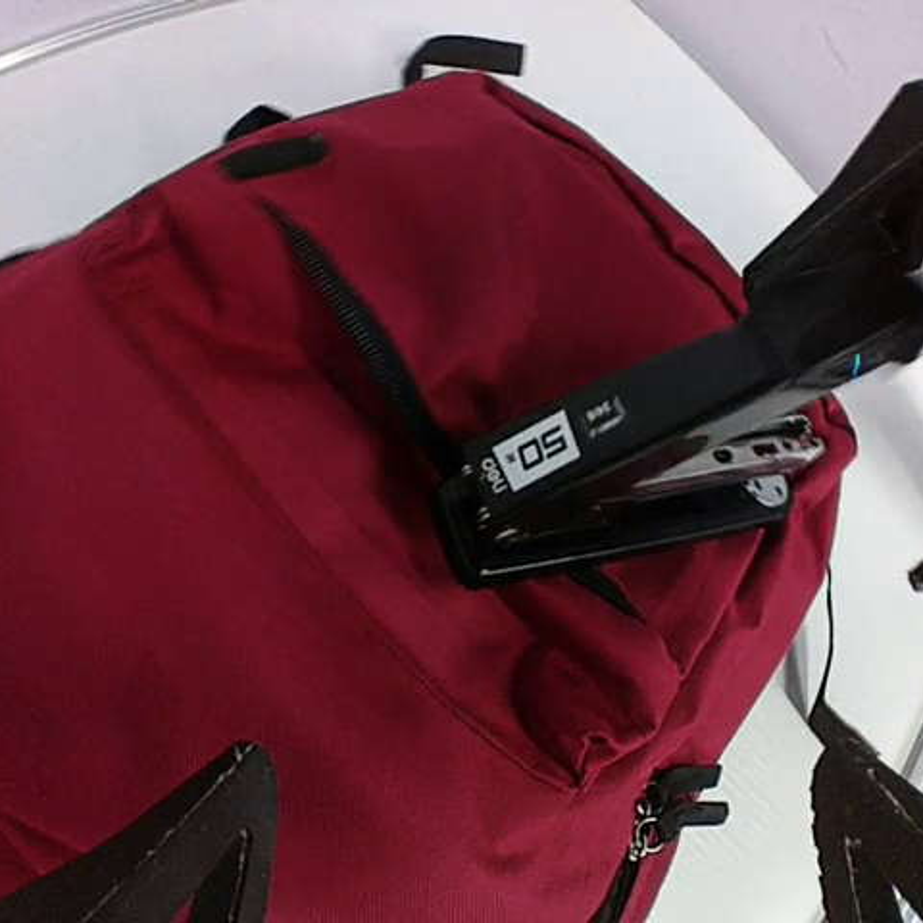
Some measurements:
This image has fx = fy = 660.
Operator: Compared with the bag @ (204, 566), is the black zipper @ (670, 806) on the right or the left in the picture?
Robot: Right.
Operator: The bag @ (204, 566) is the goal: which vertical direction on screen gets the black zipper @ (670, 806) there?
Robot: Up.
